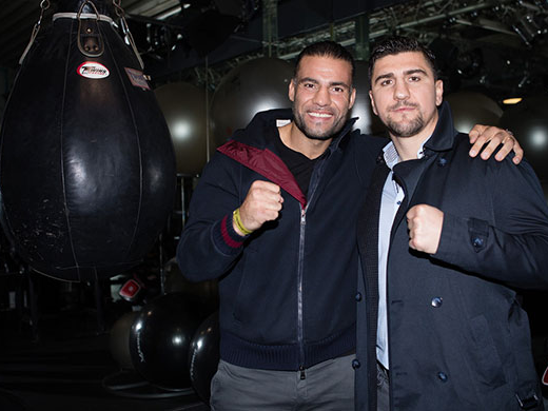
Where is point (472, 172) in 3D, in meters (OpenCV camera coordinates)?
(0.48, -0.08, 1.33)

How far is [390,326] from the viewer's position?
4.53ft

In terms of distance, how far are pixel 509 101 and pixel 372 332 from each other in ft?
24.0

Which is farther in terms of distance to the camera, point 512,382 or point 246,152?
point 246,152

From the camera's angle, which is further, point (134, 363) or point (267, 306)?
point (134, 363)

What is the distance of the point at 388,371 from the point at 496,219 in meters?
0.49

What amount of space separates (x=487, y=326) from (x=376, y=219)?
390mm

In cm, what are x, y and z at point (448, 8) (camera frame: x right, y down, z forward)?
(195, -220, 624)

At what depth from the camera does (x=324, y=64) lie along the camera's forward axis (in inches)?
68.1

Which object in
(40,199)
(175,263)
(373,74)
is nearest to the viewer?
(40,199)

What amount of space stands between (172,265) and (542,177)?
304 centimetres

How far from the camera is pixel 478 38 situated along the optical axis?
340 inches

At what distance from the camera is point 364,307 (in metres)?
1.49

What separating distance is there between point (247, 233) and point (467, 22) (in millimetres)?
6115

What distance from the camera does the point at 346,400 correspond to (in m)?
1.70

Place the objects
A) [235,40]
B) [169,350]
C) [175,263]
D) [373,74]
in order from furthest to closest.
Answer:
[235,40] → [175,263] → [169,350] → [373,74]

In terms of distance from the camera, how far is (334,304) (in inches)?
65.1

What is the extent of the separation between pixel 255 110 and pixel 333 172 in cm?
143

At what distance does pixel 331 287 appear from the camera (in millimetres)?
1647

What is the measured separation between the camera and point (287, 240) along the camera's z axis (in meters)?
1.68

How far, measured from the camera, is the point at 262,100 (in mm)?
3082

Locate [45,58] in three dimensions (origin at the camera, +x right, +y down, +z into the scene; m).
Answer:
(-0.53, -0.34, 1.37)

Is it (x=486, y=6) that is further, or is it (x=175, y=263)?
(x=486, y=6)
